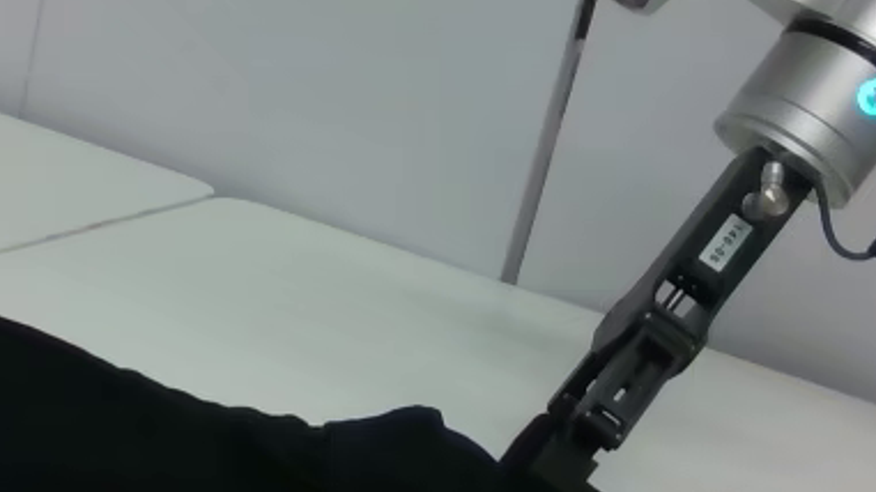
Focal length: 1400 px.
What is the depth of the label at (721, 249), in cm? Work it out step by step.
Physical size ≈ 2.0 cm
Edges: (710, 265), (743, 221)
Size in pixels = √((743 − 710)² + (265 − 221)²) = 55 px
Depth = focal length × physical size ÷ size in pixels = 1400 × 2.0 ÷ 55 = 50.9 cm
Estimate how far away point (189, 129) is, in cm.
93.6
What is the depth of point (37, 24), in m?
0.971
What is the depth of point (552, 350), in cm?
73.8
